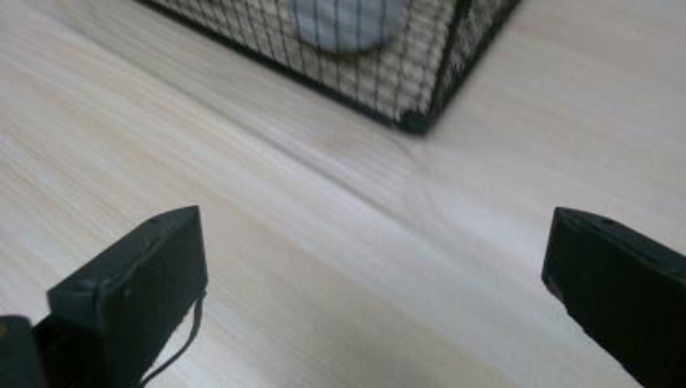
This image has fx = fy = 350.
Is the blurred cup seen at (348, 25) nearer than 300mm to the camera or not? Return a boolean.
true
Which is more close to camera, point (212, 168) or point (272, 327)?
point (272, 327)
Camera-to-point (238, 325) range? (in millimetres)
about 169mm
Say the depth of point (313, 50). (in millimetres)
about 254mm
What's the range from the camera to point (295, 356)? (in millimetres)
about 162mm
Between point (643, 206) and point (73, 62), which is further from where the shot was taken?
point (73, 62)
How much is the distance from the blurred cup seen at (348, 25) to point (643, 206)? (in millimetres)
about 203mm
